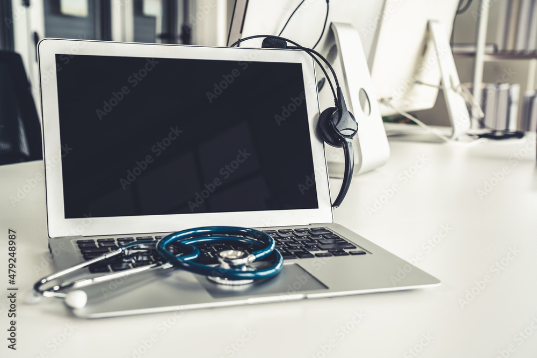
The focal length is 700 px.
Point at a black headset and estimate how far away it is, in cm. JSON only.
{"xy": [331, 117], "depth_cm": 79.0}
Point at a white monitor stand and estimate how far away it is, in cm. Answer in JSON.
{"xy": [355, 102], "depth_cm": 100.7}
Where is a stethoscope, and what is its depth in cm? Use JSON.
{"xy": [184, 261], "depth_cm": 58.1}
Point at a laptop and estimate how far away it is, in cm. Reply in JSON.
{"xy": [194, 173], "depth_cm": 73.6}
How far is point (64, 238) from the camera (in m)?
0.671
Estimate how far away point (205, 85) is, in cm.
76.8
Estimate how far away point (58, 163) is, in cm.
69.1
